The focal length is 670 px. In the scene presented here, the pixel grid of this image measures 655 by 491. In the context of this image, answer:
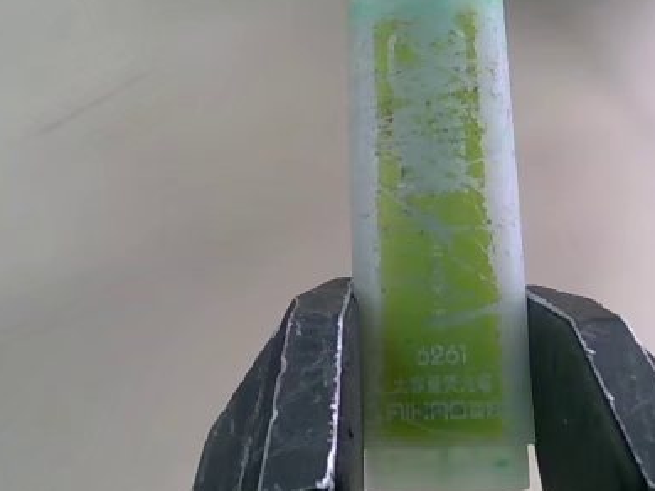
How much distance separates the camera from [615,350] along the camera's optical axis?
69 mm

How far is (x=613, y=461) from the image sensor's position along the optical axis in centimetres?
6.1

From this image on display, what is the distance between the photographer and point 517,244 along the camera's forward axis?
8.8cm

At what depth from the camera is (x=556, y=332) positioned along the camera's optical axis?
0.077 m

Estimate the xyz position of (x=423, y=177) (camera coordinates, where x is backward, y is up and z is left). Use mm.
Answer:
(-88, 9, -13)

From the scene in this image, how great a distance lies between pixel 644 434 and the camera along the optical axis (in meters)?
0.060

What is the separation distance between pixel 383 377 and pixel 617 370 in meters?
0.030

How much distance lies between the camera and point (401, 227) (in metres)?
0.087

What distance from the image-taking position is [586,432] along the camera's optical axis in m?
0.066

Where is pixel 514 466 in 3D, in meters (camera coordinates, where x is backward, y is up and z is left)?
(-0.083, -0.028, -0.024)

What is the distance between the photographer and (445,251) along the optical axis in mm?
86

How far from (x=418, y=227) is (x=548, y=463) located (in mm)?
33

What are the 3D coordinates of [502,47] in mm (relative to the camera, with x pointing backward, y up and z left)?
(-92, 28, -25)

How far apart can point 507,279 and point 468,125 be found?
2.1 centimetres

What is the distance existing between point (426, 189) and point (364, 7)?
1.12 inches

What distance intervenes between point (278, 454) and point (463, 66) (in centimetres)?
5.7

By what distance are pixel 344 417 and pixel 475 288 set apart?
0.029 m

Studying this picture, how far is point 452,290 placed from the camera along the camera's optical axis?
85 millimetres
